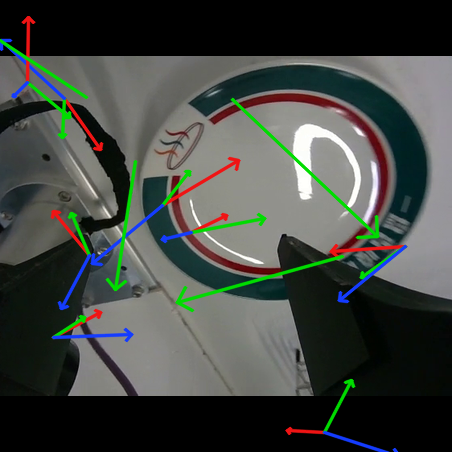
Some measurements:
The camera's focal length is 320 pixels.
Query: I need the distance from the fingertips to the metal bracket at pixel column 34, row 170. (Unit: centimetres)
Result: The metal bracket at pixel column 34, row 170 sits 14.0 cm from the gripper's fingertips.
